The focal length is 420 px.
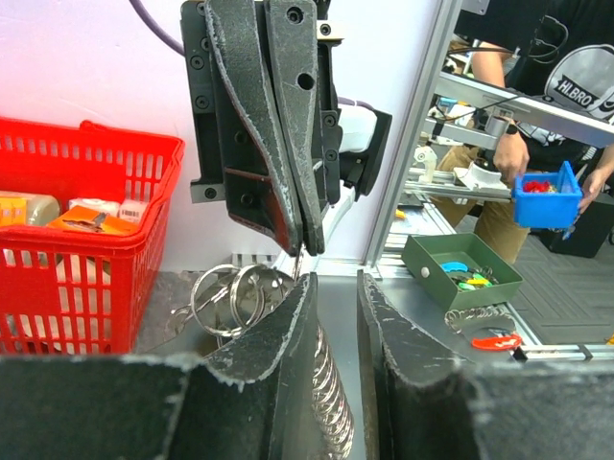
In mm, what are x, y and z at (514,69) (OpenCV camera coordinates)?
(421, -327, 804)

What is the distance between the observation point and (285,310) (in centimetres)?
10.7

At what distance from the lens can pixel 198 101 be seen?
201 millimetres

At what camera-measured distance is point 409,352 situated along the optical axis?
79mm

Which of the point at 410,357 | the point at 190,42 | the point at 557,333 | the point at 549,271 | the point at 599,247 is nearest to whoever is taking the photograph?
the point at 410,357

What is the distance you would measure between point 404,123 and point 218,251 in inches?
17.15

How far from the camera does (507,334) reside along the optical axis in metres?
0.768

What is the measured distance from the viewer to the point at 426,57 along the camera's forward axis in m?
0.698

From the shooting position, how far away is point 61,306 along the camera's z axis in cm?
50.9

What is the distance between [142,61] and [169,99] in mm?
64

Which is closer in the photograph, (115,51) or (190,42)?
(190,42)

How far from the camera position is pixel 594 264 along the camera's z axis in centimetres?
290.0

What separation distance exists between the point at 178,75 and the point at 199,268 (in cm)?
36.5

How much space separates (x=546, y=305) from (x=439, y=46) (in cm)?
214.5

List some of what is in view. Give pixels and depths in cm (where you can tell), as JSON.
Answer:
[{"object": "green tray", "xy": [427, 278], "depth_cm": 85.0}, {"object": "rings", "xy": [236, 297]}, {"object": "man", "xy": [600, 57]}]

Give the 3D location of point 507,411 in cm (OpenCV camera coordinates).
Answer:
(1.5, 1.4, 3.0)

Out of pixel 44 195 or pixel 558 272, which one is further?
pixel 558 272

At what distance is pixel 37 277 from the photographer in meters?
0.473
